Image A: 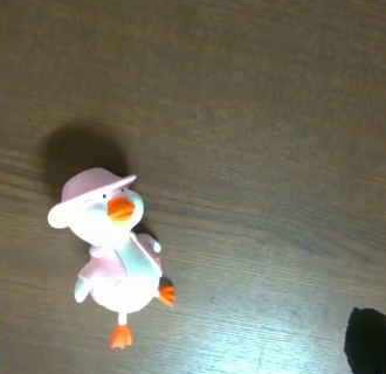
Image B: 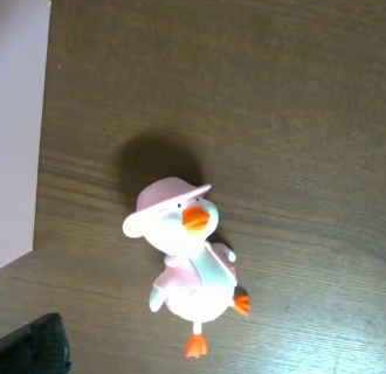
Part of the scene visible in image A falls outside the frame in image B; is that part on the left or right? right
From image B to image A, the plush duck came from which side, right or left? right
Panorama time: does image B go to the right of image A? no
